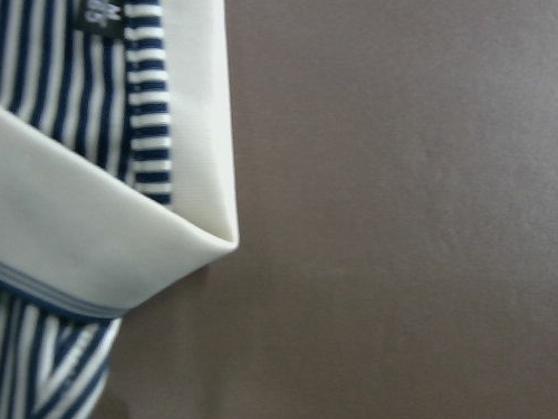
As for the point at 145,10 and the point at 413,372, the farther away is the point at 413,372.
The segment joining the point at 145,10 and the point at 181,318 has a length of 95 millimeters.
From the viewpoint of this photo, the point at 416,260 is 200 millimeters away.
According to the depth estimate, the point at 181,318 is 166 millimeters from the camera.
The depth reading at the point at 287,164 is 181 millimeters.
